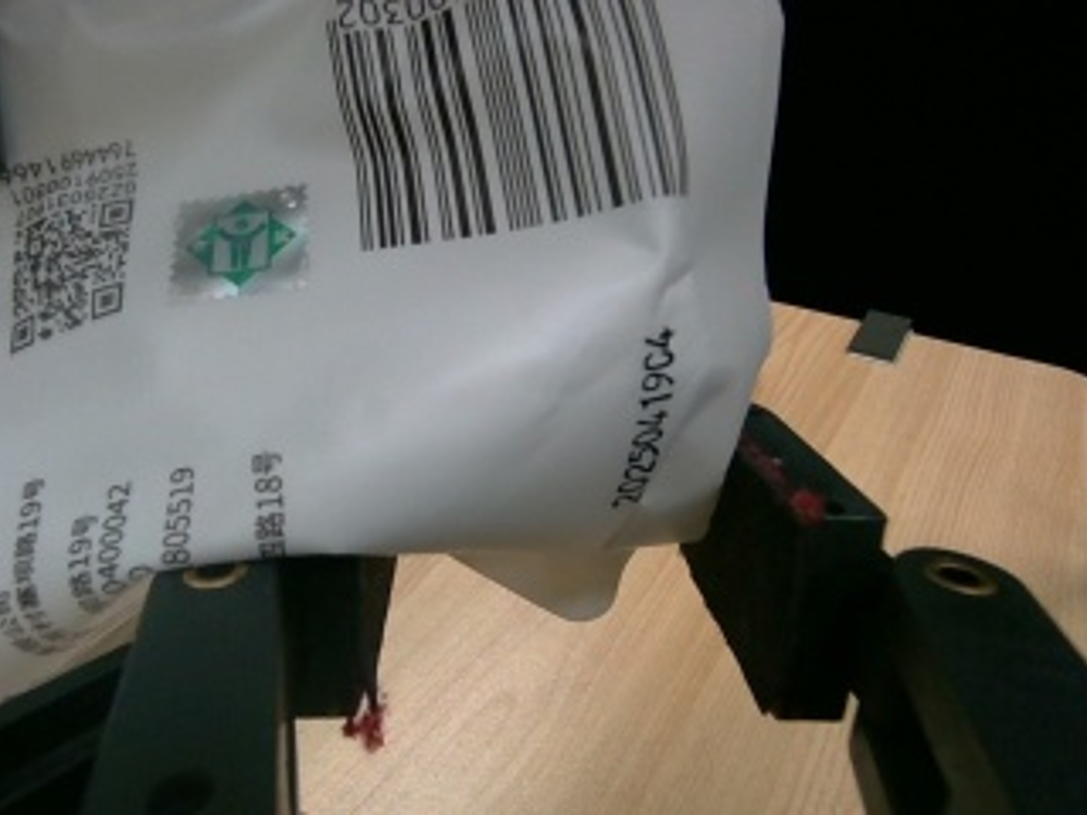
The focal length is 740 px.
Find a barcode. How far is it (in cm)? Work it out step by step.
Location: (507, 96)
Edges: (351, 137), (673, 87)
Size in the image = sqrt((673 - 351)^2 + (137 - 87)^2) = 326 px
Actual size: about 2.8 cm
Depth = focal length * actual size / size in the image = 740 * 2.8 / 326 = 6.4 cm
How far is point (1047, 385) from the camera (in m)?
0.321
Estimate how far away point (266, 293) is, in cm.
6.3
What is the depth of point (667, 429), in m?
0.066
